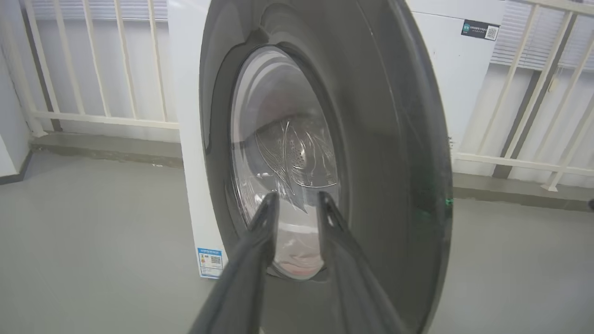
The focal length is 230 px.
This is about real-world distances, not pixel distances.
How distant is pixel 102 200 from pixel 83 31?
105.7cm

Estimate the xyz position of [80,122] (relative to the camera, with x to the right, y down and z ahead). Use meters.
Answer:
(-1.588, -0.428, 1.588)

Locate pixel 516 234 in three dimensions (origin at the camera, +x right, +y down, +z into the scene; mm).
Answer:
(1126, 275, 1122)

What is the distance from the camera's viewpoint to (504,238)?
1083 millimetres

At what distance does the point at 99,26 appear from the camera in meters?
1.249

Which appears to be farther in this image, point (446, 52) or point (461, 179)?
point (461, 179)

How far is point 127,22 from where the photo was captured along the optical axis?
1.241 metres

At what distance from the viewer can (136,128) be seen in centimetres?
159.8

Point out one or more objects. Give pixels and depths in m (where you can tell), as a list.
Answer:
- railings [93,60]: 1.310 m
- washing machine door [371,139]

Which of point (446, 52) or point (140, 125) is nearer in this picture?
point (446, 52)

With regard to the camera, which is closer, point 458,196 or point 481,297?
point 481,297

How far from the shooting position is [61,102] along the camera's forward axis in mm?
1472

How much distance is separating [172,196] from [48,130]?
135.1 centimetres

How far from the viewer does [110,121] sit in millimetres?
1498

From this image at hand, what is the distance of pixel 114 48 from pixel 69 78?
417 mm

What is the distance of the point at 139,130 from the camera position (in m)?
1.602

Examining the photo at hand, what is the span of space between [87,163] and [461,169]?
8.681 feet

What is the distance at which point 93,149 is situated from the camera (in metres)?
1.475
